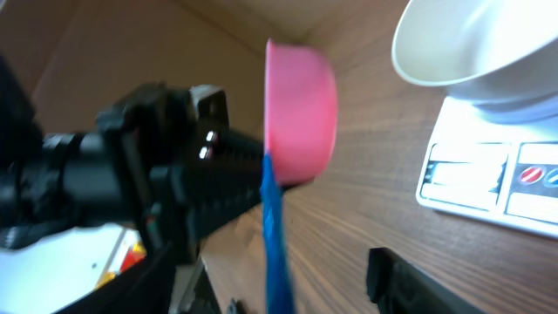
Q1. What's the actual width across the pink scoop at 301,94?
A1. Close to 3.3 centimeters.

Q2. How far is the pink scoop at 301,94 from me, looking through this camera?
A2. Around 12.3 centimeters.

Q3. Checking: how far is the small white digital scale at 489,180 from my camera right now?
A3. It's about 22.0 centimeters away.

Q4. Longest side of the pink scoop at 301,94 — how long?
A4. 6.6 centimeters end to end.

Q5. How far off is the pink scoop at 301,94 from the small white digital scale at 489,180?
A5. Roughly 19.0 centimeters.

